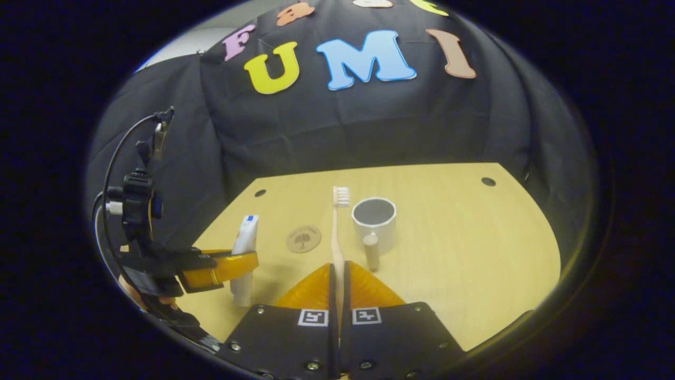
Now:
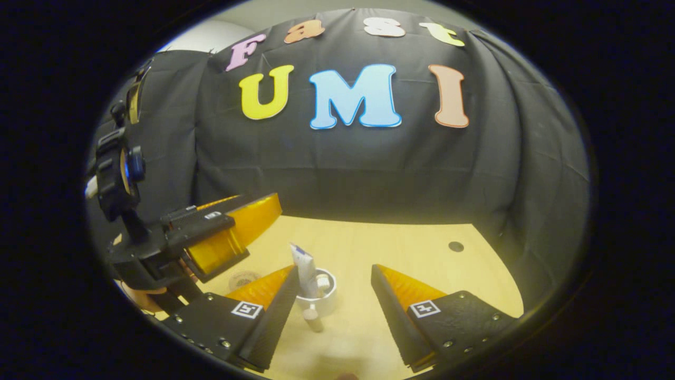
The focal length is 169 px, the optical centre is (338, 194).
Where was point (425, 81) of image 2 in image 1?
[427, 41]
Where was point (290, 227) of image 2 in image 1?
[331, 179]
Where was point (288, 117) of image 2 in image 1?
[303, 85]
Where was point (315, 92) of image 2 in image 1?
[326, 59]
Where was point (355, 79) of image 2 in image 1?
[362, 43]
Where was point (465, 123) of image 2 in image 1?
[473, 75]
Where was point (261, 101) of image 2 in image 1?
[273, 76]
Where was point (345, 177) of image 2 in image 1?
[374, 129]
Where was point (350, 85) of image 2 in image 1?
[359, 49]
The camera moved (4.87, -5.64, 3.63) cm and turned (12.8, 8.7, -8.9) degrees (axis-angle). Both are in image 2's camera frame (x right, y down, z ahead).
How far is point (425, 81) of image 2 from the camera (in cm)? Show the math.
Same point in image 1: (427, 41)
Lens distortion: too large to triangulate
Depth ≈ 41.3 cm
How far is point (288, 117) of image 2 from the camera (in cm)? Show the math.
Same point in image 1: (303, 85)
Lens distortion: too large to triangulate
Depth ≈ 62.5 cm
